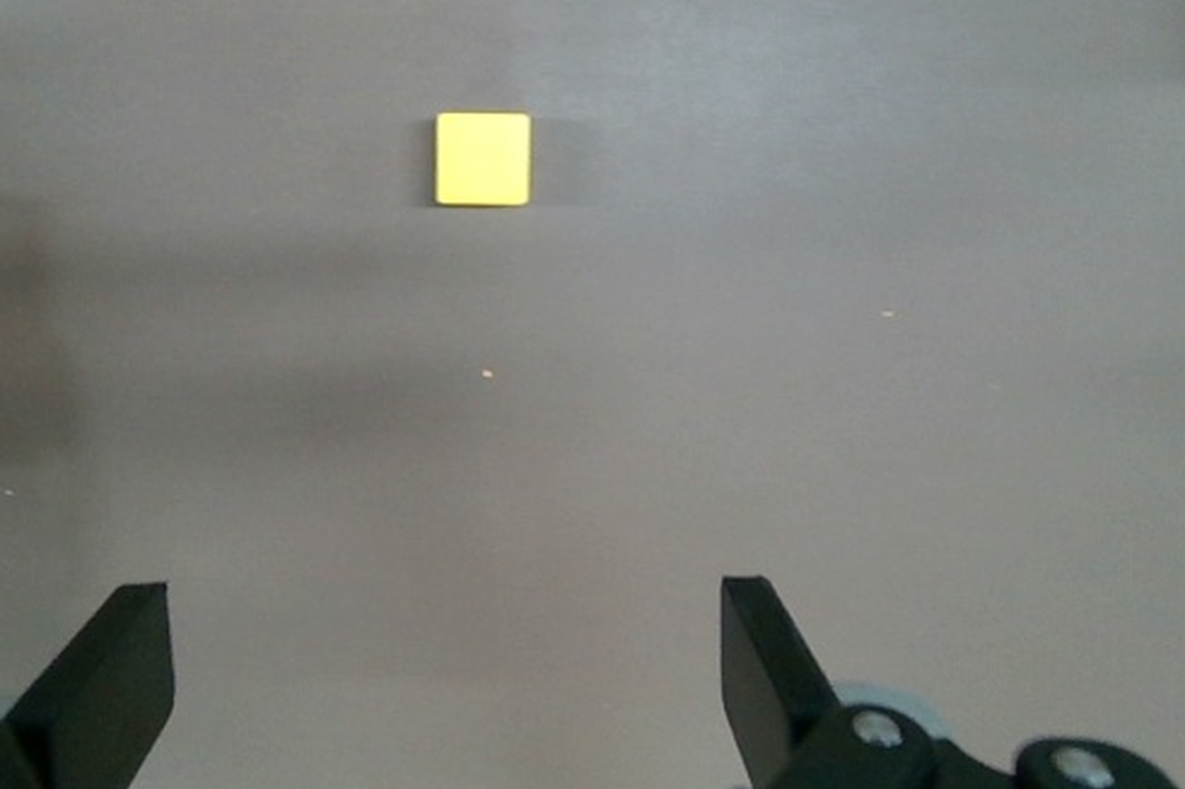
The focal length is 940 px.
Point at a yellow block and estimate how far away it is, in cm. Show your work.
Pixel: (483, 145)
Endpoints: (438, 159), (529, 159)
Apparent size = 529 - 438 = 91 px
Actual size: about 5.0 cm
Depth = focal length * actual size / apparent size = 940 * 5.0 / 91 = 51.6 cm
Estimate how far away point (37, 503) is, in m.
0.592
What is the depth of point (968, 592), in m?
0.585
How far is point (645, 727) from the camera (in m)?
0.600
